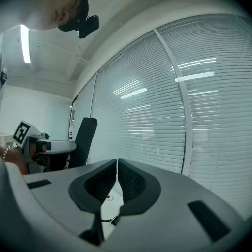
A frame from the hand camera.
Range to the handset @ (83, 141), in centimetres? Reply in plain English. Looks like 16.4 centimeters.
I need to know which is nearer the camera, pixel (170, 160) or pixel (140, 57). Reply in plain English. Pixel (170, 160) is closer.
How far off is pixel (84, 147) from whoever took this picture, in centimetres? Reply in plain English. Pixel (84, 147) sits about 15.4 centimeters away.
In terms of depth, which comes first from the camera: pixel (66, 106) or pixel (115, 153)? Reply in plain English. Pixel (115, 153) is the nearer one.
